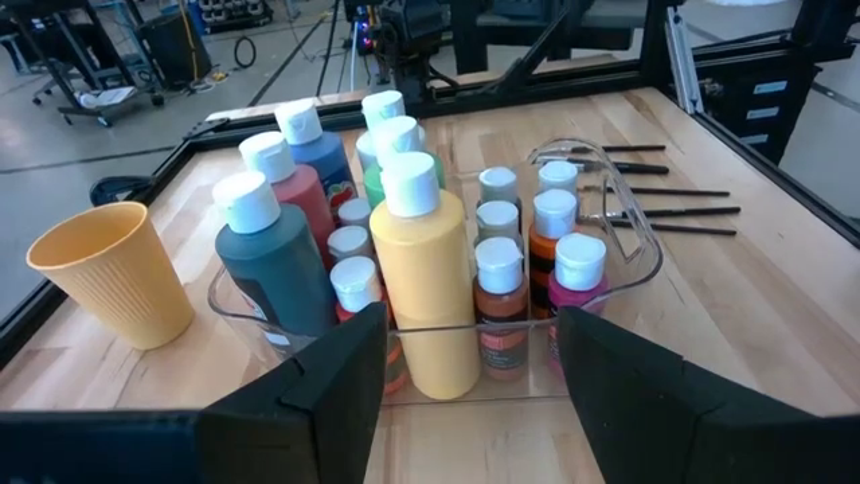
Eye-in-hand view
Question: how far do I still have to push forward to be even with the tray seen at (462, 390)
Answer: about 13.8 cm

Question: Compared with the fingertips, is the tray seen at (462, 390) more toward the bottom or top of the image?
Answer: bottom

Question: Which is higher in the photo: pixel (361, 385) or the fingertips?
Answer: the fingertips

